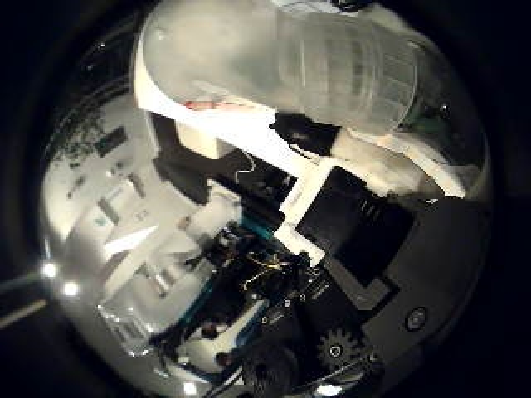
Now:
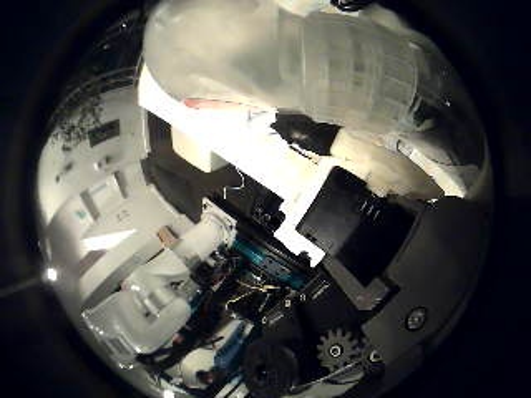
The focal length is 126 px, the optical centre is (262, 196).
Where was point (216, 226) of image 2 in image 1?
[222, 204]
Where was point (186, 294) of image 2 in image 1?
[203, 274]
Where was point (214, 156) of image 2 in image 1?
[221, 143]
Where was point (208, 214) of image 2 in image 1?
[214, 195]
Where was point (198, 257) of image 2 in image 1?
[207, 235]
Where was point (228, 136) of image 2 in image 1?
[222, 117]
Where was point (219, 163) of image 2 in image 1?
[227, 149]
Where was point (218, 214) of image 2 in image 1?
[222, 193]
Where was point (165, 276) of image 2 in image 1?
[176, 254]
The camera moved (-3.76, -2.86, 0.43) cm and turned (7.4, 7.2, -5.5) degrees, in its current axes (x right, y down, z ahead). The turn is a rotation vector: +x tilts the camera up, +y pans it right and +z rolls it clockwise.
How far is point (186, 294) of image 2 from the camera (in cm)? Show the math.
Same point in image 1: (203, 274)
Lens distortion: too large to triangulate
Depth by eye ≈ 37.4 cm
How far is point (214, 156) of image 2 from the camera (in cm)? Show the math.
Same point in image 1: (221, 143)
Lens distortion: small
Corrected for the turn = (221, 143) rotated by (-7.4, -7.2, 5.5) degrees = (210, 155)
Disparity in x = 210 − 214 = -4 px, too small to triangulate
Depth by eye ≈ 87.4 cm
